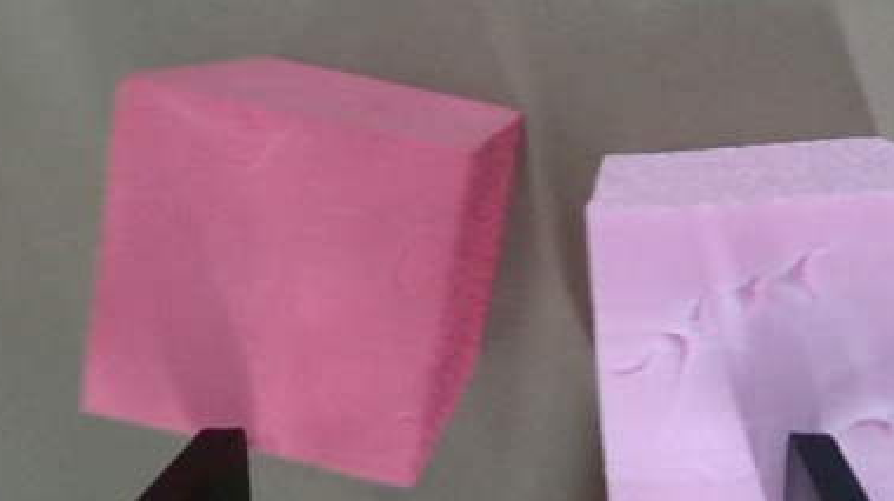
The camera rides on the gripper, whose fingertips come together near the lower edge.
hmm, the pink block located at (784, 288)... left of my hand or right? right
Could you estimate how far the pink block located at (784, 288) is from the camera in centimetres? Digits only. 14.3
